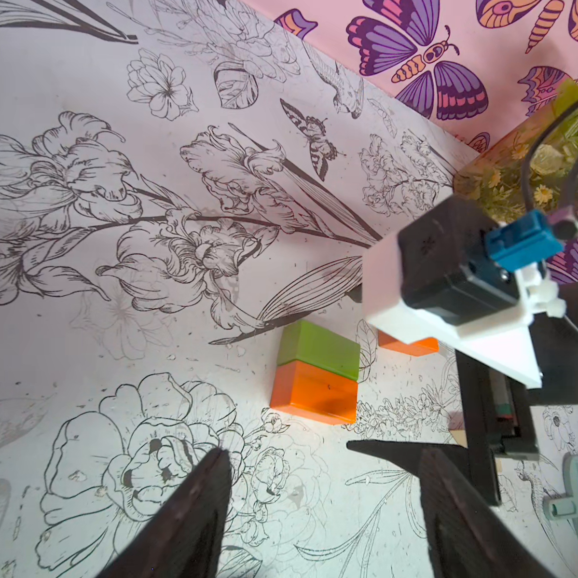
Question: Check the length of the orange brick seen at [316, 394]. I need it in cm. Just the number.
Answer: 6.5

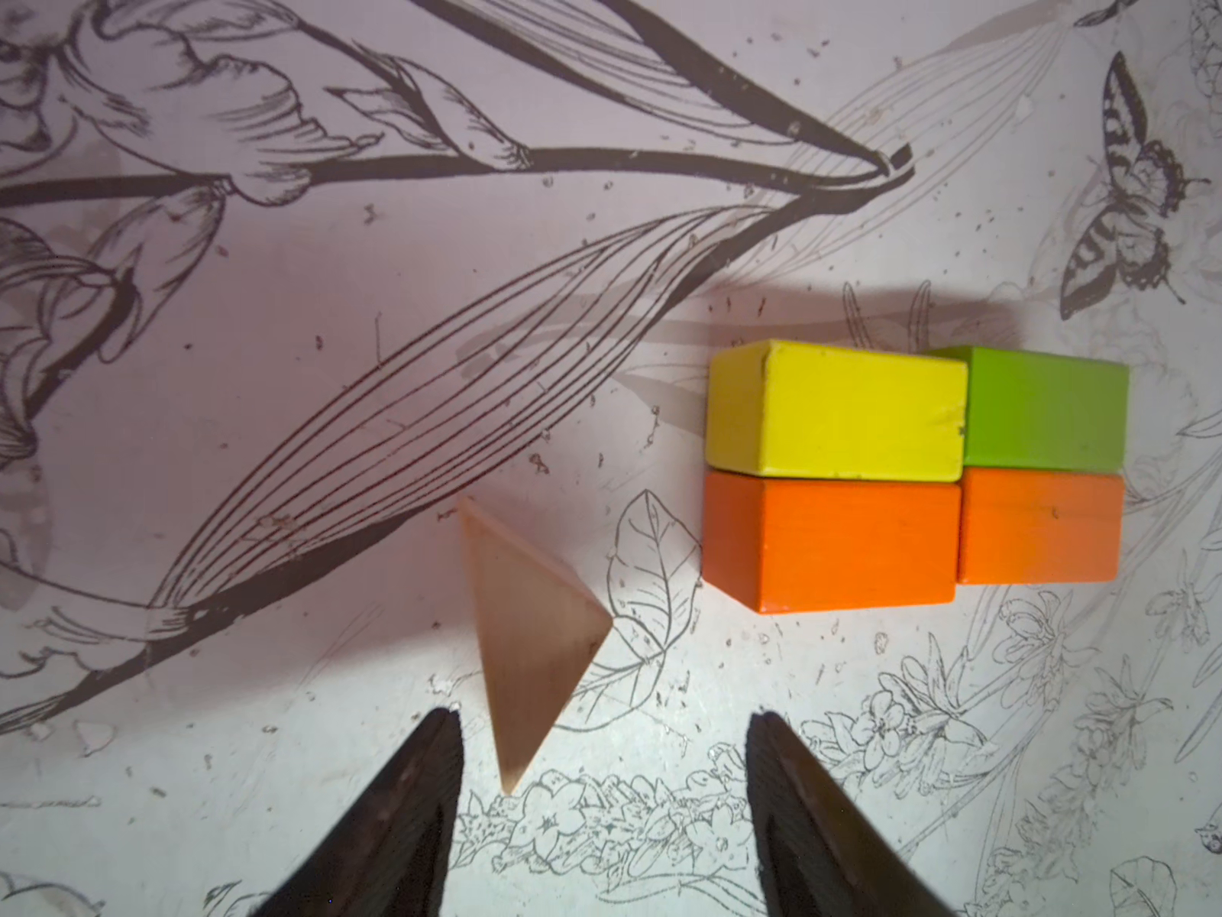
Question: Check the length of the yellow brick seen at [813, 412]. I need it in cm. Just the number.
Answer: 6.6

